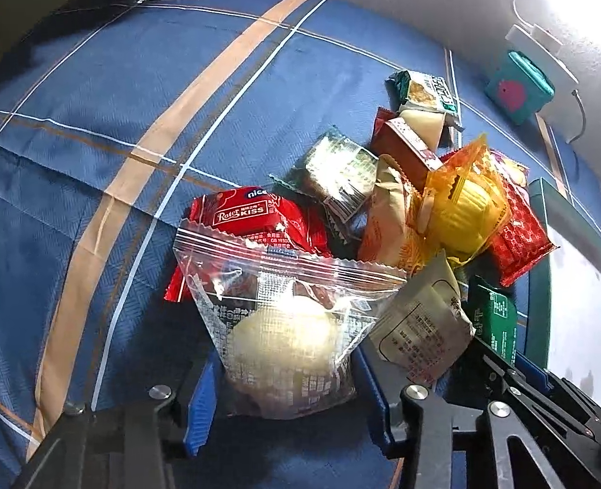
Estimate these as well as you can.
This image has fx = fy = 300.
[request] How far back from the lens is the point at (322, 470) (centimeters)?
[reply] 13.3 cm.
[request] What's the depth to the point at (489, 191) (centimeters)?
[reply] 13.7 cm.
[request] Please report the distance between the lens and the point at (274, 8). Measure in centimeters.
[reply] 28.5 cm.
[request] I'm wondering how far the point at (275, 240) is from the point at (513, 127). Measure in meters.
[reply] 0.380 m.
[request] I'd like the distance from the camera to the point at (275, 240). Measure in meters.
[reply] 0.135 m.
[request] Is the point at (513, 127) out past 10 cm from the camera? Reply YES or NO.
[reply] YES.
